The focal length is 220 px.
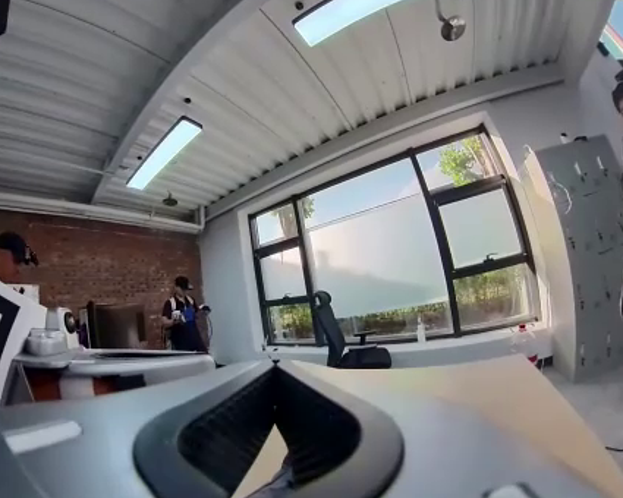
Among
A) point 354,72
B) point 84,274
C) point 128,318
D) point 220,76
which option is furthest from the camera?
point 84,274

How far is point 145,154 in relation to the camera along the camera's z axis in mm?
1893

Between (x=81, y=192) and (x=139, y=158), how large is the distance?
47.31 inches

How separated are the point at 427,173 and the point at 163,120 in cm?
281.0

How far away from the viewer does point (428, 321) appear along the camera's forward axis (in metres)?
2.298

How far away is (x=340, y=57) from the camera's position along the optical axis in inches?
57.48

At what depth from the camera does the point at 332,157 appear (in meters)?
2.556

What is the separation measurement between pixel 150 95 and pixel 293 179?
6.306 ft

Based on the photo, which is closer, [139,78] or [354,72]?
[139,78]

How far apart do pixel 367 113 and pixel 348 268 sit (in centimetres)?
181.2

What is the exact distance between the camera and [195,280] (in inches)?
136.92

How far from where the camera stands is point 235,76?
141.5 cm

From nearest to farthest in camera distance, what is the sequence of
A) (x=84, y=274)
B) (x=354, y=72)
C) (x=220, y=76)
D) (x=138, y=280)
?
(x=220, y=76), (x=354, y=72), (x=84, y=274), (x=138, y=280)

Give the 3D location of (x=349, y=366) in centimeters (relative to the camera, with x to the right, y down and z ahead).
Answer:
(35.7, 103.3, 181.5)

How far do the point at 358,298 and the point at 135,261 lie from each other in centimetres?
317.4

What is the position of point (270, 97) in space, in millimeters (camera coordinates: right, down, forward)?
(-329, -1358, 1724)

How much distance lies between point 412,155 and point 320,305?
201.2cm

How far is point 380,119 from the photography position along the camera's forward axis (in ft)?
7.420

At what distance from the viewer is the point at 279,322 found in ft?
10.448

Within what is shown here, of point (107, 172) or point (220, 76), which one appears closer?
point (220, 76)

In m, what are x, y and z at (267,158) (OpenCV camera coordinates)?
(-0.538, -1.155, 2.656)

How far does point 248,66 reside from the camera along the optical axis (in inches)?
53.60

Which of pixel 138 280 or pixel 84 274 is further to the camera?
pixel 138 280
